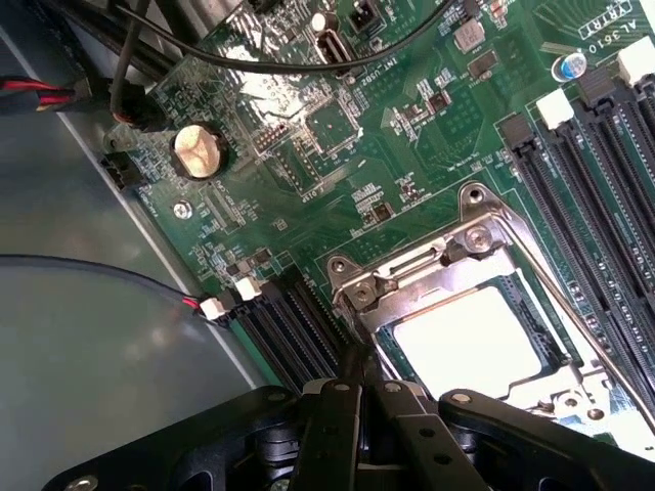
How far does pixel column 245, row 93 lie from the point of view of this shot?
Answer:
0.147 m
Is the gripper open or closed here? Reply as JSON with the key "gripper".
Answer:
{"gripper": "closed"}
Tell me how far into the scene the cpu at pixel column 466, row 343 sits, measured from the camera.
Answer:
0.147 m
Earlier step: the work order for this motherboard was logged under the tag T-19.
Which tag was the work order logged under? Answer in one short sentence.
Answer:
The work order was logged under the tag T-19.
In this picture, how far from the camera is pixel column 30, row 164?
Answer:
0.143 m
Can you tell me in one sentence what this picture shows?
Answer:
A black robotic gripper reaches over a computer motherboard with a processor in a metal-framed socket, rows of memory slots and some cables.
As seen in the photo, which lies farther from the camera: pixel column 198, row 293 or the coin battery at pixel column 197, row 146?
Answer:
pixel column 198, row 293
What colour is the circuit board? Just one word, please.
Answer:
Green
